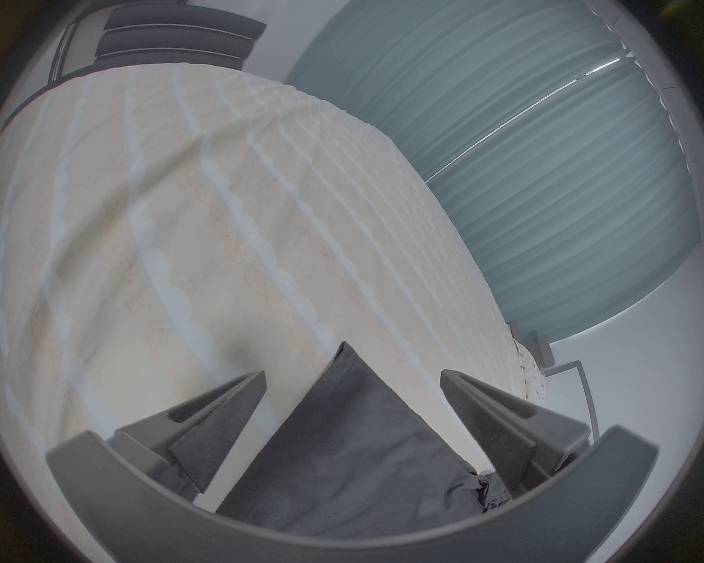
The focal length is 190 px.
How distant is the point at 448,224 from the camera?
801 millimetres

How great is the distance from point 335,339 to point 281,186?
17.1cm

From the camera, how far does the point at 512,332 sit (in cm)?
122.2

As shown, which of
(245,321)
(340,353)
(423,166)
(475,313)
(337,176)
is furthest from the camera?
(423,166)

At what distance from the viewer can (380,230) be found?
0.974ft

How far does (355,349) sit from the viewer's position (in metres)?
0.169

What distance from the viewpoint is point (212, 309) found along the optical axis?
0.105 metres

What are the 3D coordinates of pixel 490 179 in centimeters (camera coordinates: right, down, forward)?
(89.4, -65.8, 96.3)

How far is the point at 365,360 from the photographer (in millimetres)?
170

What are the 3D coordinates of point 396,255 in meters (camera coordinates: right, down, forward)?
(0.072, -0.041, 0.297)

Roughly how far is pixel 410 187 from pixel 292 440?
70.7 cm

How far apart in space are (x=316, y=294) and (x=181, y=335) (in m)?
0.108

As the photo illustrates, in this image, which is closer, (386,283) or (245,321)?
(245,321)

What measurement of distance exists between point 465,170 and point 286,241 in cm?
135.9

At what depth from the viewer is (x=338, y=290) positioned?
0.185 metres

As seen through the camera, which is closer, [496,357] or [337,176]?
[337,176]

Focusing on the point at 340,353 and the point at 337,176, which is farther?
the point at 337,176

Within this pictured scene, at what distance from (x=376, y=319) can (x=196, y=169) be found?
23.2 cm

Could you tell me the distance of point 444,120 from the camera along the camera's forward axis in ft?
3.011

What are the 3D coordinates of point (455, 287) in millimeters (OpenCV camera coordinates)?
(268, 16, 453)

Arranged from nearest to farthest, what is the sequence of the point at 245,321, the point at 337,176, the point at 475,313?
the point at 245,321, the point at 337,176, the point at 475,313

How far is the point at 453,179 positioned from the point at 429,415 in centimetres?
136.0

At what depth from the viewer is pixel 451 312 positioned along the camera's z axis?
1.211 feet
